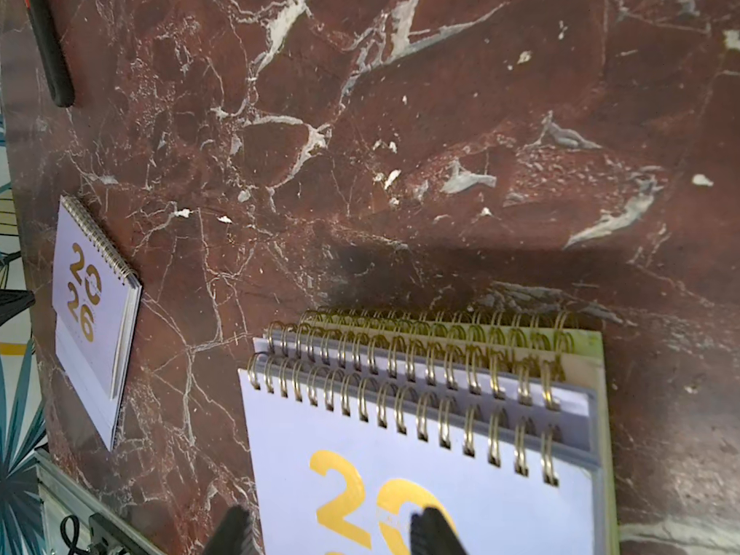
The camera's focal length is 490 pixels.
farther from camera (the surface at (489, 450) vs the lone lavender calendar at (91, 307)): lone lavender calendar at (91, 307)
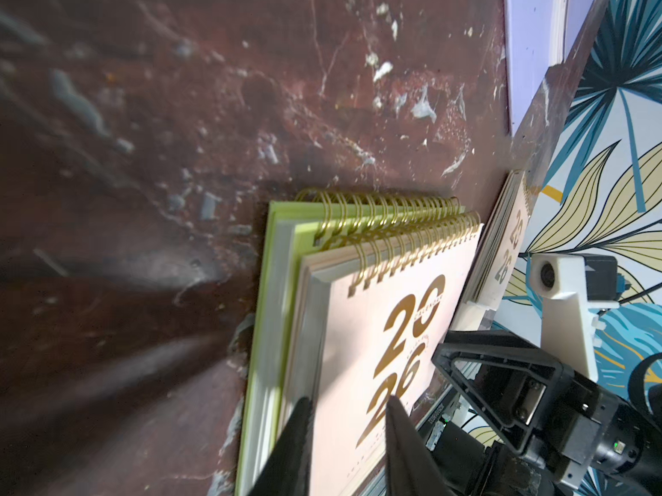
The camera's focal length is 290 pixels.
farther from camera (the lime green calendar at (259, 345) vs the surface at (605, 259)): surface at (605, 259)
